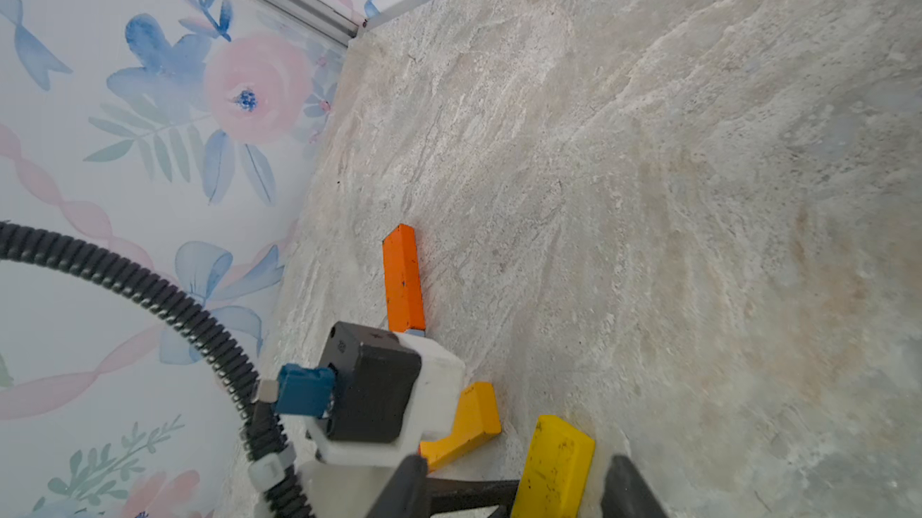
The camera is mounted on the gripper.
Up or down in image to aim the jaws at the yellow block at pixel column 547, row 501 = down
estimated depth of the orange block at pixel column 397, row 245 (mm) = 393
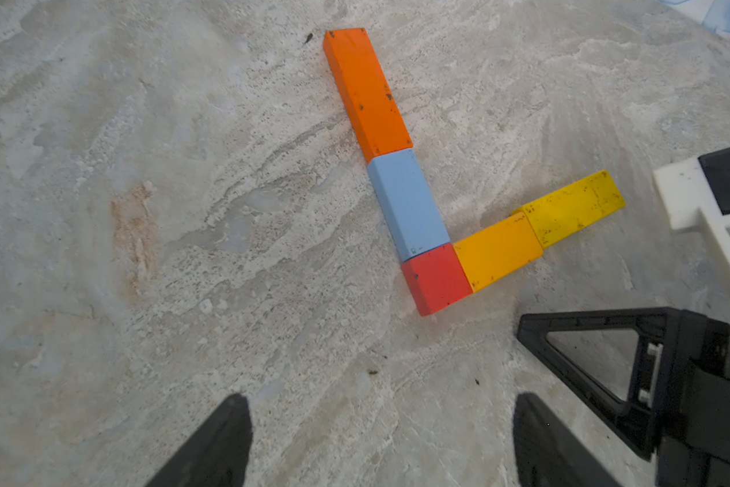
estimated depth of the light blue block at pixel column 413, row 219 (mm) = 227
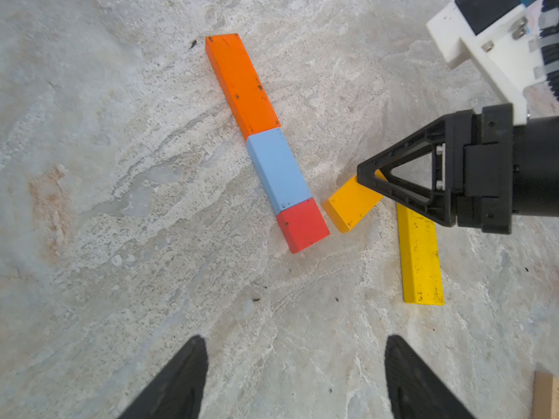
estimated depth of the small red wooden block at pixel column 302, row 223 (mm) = 201
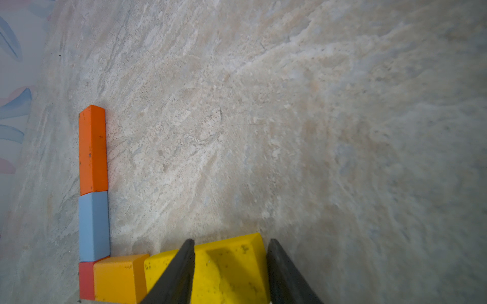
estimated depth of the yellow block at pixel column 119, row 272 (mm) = 137
